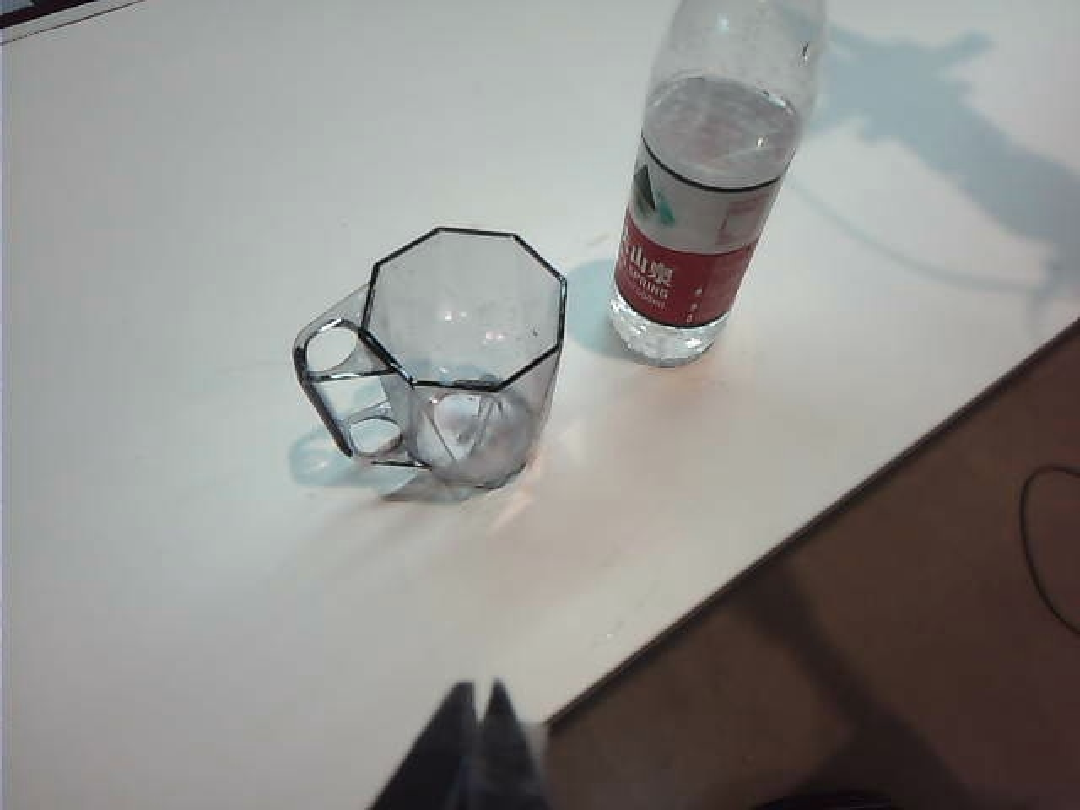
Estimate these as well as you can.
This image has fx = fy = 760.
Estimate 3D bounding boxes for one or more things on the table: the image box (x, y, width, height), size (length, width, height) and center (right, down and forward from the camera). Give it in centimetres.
clear plastic mug: [294, 228, 273, 260]; [13.4, 7.8, 10.1]; [-5.8, -1.9, 34.7] cm

